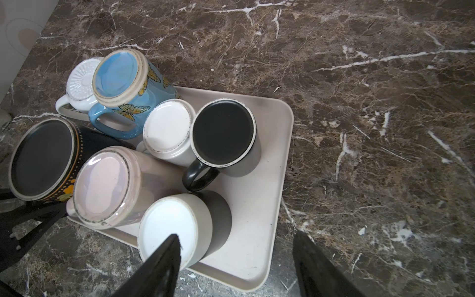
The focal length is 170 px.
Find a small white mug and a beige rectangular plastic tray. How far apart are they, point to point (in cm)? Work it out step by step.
Small white mug: pixel (167, 125), depth ≈ 22.4 cm
Beige rectangular plastic tray: pixel (256, 218), depth ≈ 24.9 cm
Difference in the image plane ≈ 17.8 cm
Depth difference = 24.9 − 22.4 = 2.5 cm
Straight-line distance = √(difference in the image plane² + depth difference²) = √(17.8² + 2.5²) = 18.0 cm
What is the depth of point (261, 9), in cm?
35.1
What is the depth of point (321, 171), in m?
0.25
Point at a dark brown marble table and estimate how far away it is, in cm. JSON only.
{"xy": [360, 103], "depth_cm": 26.5}
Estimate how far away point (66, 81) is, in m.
0.41
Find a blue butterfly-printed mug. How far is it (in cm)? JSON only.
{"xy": [118, 77], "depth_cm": 21.6}
